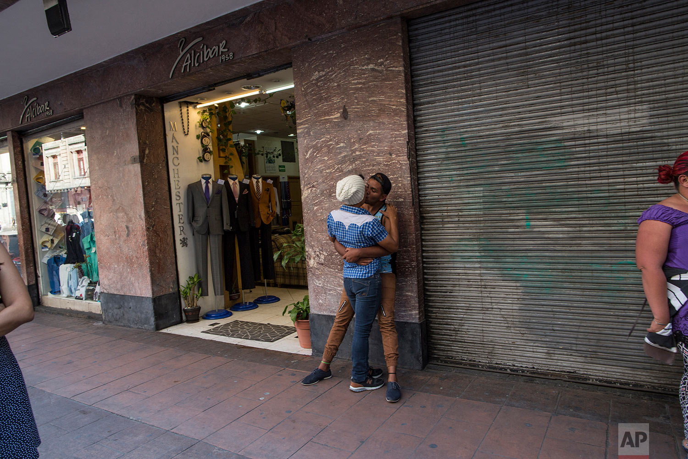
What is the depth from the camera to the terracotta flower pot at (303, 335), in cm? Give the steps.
Edge pixels: (301, 319), (304, 348)
Physical size across the line of sight: about 31.1 cm
Size in pixels = sqrt((304 - 301)^2 + (348 - 319)^2) = 29 px
Focal length: about 460 px
Depth = focal length * physical size / size in pixels = 460 * 31.1 / 29 = 493.3 cm
